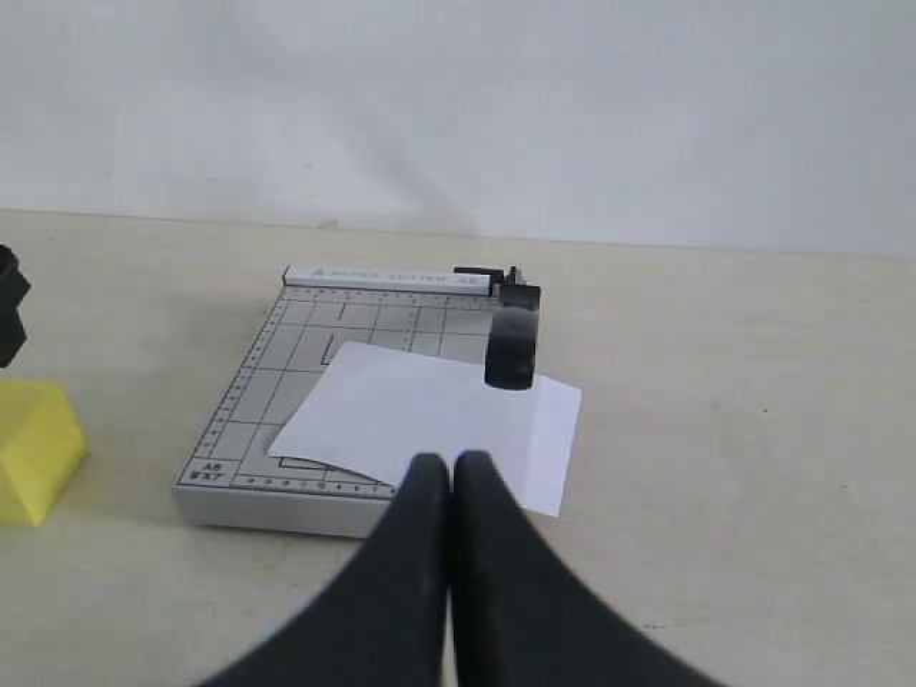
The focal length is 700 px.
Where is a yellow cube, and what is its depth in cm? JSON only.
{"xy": [43, 440], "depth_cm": 42.3}
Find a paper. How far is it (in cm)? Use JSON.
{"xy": [382, 407], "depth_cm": 45.0}
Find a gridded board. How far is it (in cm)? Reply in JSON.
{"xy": [231, 485], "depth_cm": 40.1}
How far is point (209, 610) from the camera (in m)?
0.380
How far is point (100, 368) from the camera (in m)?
0.541
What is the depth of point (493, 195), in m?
0.676
